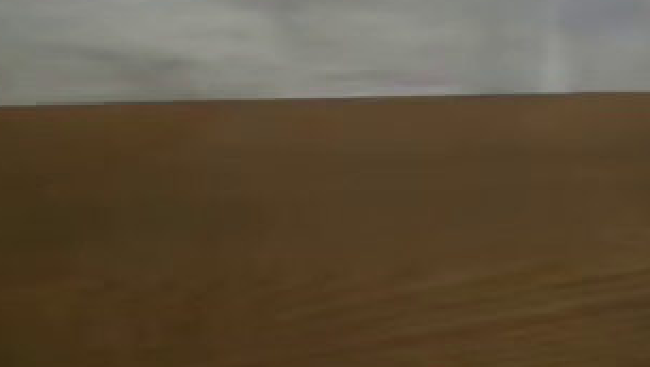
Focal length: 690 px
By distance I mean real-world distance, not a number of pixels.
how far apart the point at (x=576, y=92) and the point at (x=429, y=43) Approximately 14.8 cm.
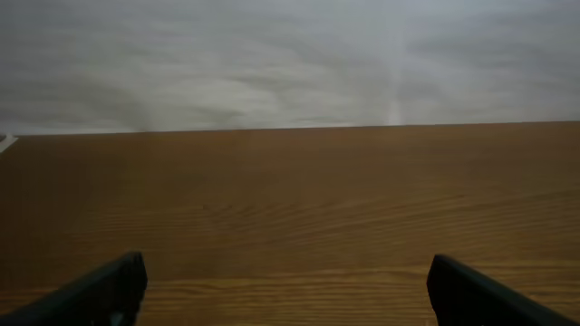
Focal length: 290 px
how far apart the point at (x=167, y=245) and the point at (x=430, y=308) Approximately 28.7 cm.
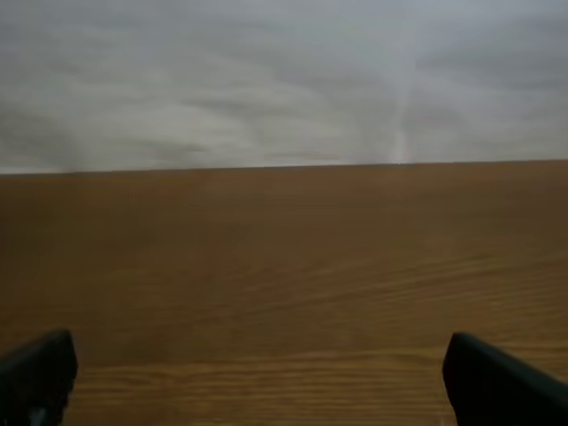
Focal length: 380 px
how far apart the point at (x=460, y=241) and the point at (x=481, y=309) Approximately 11.2 cm.
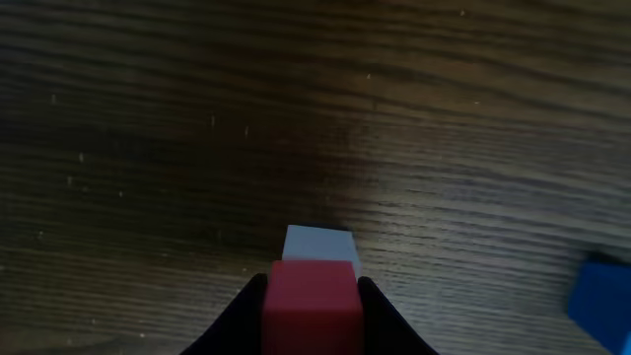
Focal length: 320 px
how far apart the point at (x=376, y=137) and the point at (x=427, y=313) Approximately 8.0 cm.
